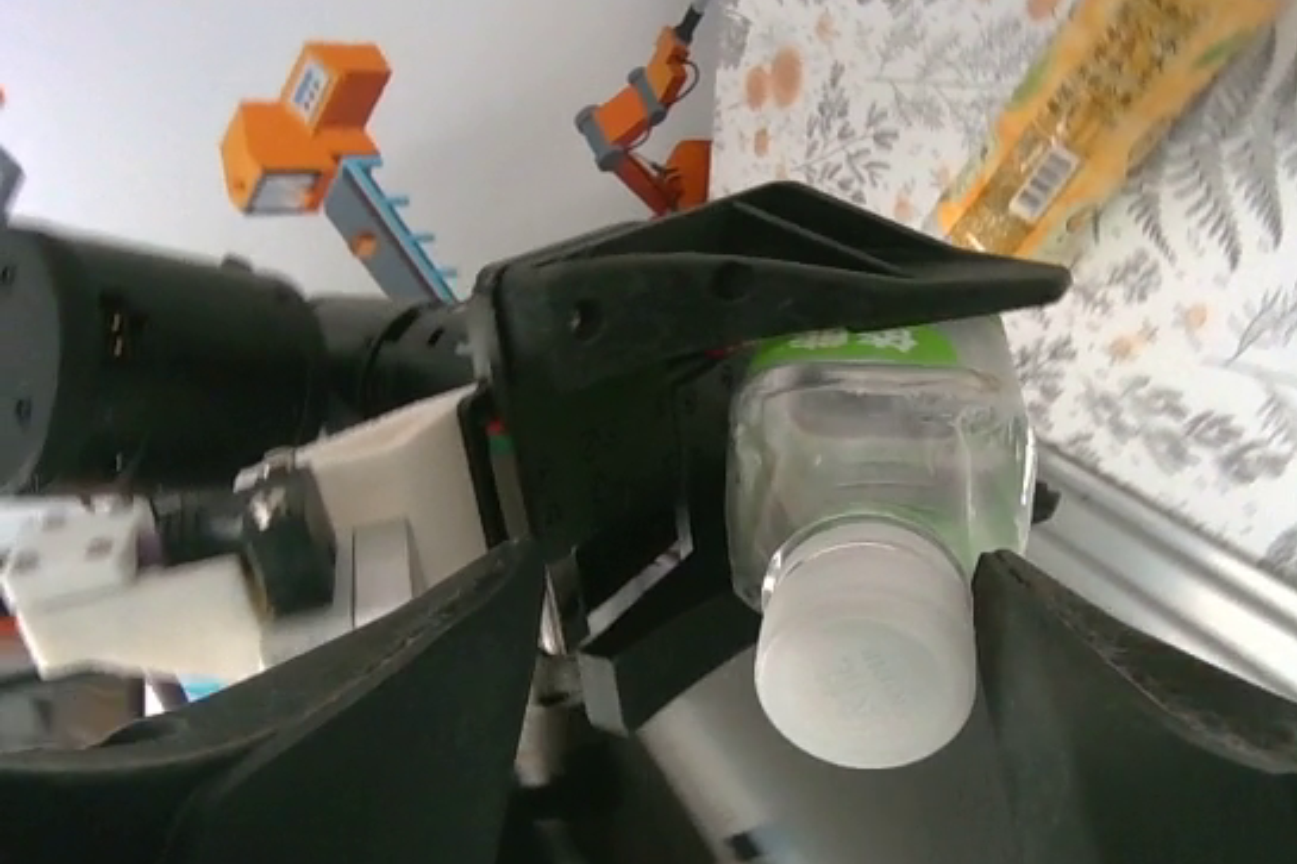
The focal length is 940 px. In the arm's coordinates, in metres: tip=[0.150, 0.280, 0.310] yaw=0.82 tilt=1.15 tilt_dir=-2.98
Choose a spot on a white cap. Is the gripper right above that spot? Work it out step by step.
White cap: at (865, 653)
Going straight down, the gripper lands at: (766, 559)
Gap right in the picture ≈ 0.027 m
Gap up in the picture ≈ -0.004 m
Picture right, in the arm's axes = (cos(yaw), sin(yaw)) = (cos(0.82), sin(0.82)) = (0.682, 0.731)
Picture up, in the arm's axes = (-sin(yaw), cos(yaw)) = (-0.731, 0.682)
Move = gap right × picture right + gap up × picture up = 0.027 × (0.682, 0.731) + (-0.004) × (-0.731, 0.682) = (0.021, 0.017) m
New position = tip + move = (0.150, 0.280) + (0.021, 0.017) = (0.171, 0.297) m
Distance to move = √(0.021² + 0.017²) = 0.027 m
Lined up (within 0.02 m)? 0.027 ≥ 0.02, so no
